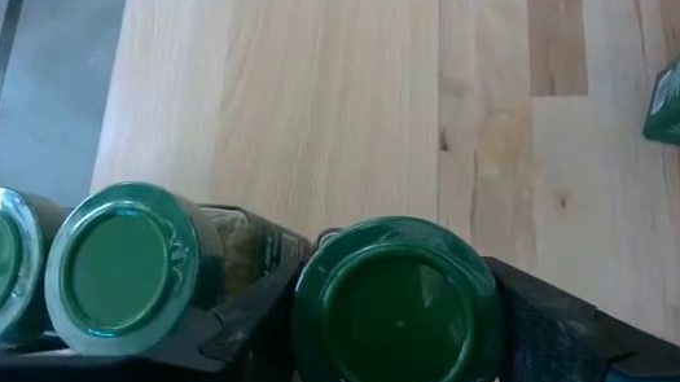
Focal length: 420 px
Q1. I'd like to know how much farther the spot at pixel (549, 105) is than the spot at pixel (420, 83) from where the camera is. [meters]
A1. 0.127

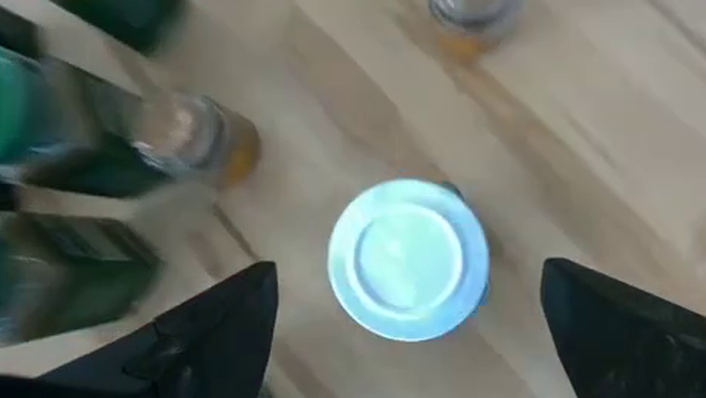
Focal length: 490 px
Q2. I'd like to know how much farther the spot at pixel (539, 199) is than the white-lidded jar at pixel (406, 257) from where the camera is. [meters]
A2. 0.069

